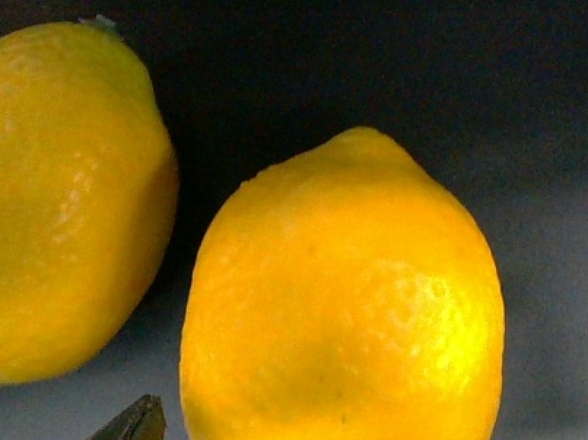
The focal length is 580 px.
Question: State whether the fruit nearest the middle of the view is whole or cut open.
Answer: It looks whole, with no cut visible in its skin.

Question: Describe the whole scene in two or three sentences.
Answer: Two yellow lemons sit on a dark surface, seen from close up. One is near the middle and runs off the bottom of the view, while the other is cut off by the left edge. A small part of something dark and ridged shows at the bottom left.

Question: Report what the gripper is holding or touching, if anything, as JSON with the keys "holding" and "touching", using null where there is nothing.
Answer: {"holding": null, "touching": null}

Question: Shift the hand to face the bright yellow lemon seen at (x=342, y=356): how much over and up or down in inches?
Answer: 0.4 left, 0.6 up

